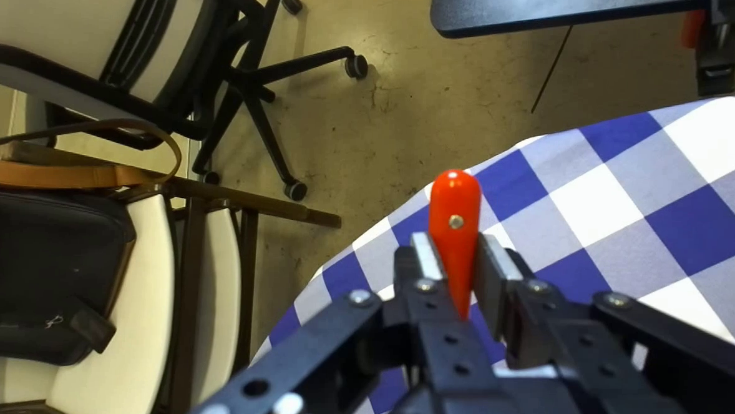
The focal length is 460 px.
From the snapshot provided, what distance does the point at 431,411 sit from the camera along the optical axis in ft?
0.28

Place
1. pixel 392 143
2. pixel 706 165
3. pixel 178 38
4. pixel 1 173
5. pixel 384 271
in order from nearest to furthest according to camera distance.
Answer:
pixel 706 165 → pixel 384 271 → pixel 1 173 → pixel 178 38 → pixel 392 143

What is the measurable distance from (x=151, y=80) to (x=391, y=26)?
2.351 ft

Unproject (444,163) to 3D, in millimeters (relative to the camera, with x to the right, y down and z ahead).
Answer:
(207, -117, 1229)

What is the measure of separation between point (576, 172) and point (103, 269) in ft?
2.76

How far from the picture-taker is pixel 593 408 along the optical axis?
0.272ft

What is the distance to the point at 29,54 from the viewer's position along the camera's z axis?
84.3 centimetres

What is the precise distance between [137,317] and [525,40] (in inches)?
42.88

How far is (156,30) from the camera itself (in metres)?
0.98

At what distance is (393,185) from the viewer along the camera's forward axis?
4.259 feet

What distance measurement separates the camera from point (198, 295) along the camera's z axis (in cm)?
94.4

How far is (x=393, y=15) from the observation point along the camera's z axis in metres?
1.40

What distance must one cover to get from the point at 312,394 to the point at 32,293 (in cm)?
96.3

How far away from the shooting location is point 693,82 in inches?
38.40

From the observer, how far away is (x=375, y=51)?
1413mm

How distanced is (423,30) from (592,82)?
19.73 inches

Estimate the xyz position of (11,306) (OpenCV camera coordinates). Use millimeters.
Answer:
(-647, 181, 829)

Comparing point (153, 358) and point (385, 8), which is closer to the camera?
point (153, 358)

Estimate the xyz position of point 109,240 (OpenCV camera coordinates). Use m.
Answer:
(-0.468, 0.061, 0.830)

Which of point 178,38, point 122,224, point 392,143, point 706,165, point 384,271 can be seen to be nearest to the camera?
point 706,165

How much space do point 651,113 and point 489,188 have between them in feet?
0.39

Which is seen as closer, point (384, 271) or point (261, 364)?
point (261, 364)

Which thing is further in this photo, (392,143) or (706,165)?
(392,143)
